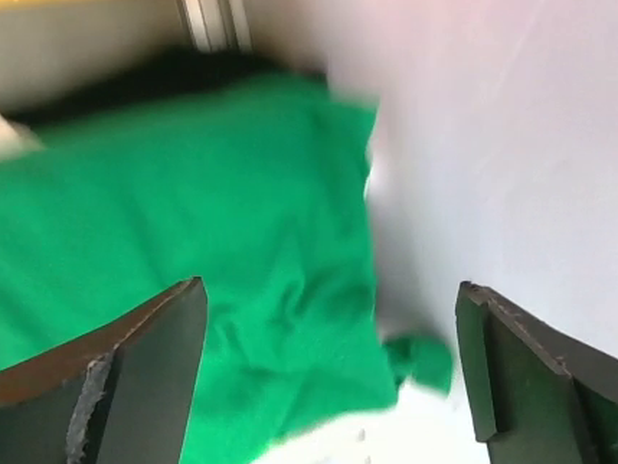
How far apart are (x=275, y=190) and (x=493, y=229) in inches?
3.88

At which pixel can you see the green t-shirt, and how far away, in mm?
(169,215), 243 mm

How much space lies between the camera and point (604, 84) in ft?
0.526

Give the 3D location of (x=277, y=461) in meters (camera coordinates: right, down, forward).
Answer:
(-0.023, 0.172, 0.423)

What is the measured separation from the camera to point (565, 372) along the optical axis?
0.084 m

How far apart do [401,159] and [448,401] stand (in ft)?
0.475

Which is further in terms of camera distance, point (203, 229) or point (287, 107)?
point (287, 107)

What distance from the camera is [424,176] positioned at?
0.257m

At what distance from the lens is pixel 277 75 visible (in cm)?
30.8

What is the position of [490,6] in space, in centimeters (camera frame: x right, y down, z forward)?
(6.2, -7.7, 18.8)

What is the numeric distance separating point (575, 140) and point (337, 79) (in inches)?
5.71

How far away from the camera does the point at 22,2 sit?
0.932 feet

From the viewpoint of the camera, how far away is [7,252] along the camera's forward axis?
21.3 centimetres

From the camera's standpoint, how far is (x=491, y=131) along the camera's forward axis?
0.209m

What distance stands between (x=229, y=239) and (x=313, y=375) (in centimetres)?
10.0

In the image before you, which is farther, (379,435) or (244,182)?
(379,435)

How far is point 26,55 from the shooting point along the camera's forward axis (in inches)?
11.54

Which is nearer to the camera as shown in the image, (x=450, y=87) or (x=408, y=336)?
(x=450, y=87)
